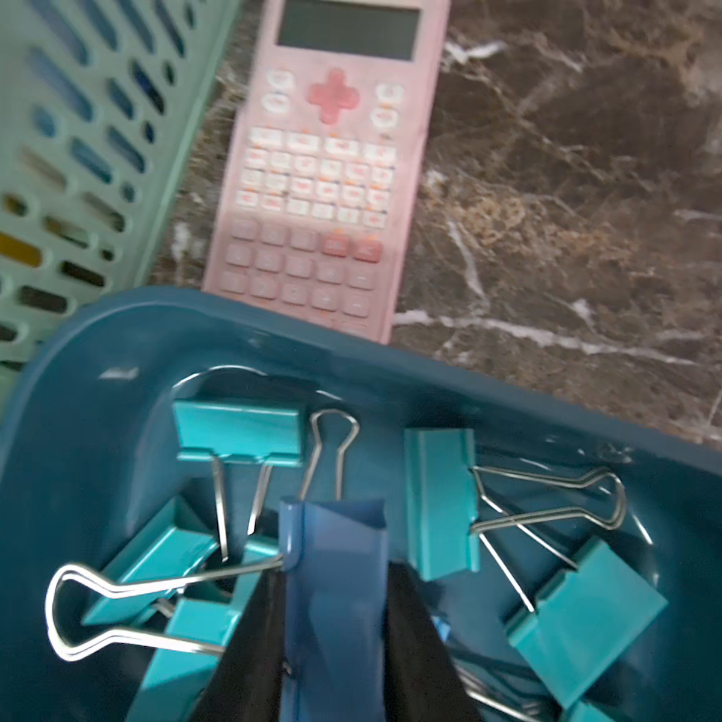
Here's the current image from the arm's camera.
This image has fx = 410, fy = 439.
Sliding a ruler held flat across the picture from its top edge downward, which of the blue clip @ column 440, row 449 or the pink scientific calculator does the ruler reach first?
The pink scientific calculator
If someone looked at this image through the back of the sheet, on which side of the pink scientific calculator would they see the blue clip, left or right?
Left
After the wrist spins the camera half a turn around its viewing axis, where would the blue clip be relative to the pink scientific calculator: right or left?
Left
